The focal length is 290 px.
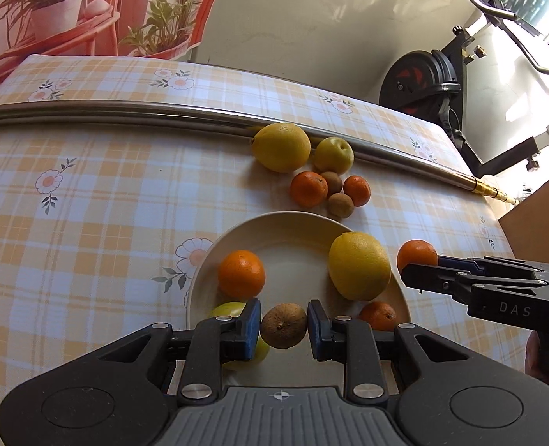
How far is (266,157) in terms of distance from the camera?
29.6 cm

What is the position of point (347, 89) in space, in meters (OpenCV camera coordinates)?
(0.411, -0.767, 1.507)

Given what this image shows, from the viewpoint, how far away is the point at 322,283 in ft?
0.86

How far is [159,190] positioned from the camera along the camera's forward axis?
26.5cm

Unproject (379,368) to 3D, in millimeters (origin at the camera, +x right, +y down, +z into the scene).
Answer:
(28, 39, 68)

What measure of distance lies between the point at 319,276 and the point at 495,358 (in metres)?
0.29

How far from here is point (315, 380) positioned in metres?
0.21

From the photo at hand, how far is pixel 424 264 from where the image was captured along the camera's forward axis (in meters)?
0.20

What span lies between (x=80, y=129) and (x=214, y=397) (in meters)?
0.34

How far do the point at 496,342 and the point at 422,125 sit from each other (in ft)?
1.55

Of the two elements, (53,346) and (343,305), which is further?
(343,305)

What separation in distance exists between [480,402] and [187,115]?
0.34 meters

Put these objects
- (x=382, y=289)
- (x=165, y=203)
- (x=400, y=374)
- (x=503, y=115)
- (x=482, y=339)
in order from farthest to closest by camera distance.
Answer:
(x=503, y=115) > (x=482, y=339) > (x=165, y=203) > (x=382, y=289) > (x=400, y=374)

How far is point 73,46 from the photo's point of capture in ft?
1.56

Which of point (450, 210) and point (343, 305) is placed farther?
point (450, 210)

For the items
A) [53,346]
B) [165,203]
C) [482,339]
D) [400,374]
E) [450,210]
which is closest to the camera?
[400,374]

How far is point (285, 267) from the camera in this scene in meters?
0.26

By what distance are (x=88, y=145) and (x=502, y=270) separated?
1.397 feet

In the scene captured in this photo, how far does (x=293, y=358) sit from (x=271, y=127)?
22.4 centimetres

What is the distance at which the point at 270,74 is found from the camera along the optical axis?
1.38m

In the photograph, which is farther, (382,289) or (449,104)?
(449,104)

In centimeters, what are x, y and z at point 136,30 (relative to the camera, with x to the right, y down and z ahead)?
(-42.0, -59.1, 67.3)

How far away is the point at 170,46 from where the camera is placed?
2.831 feet
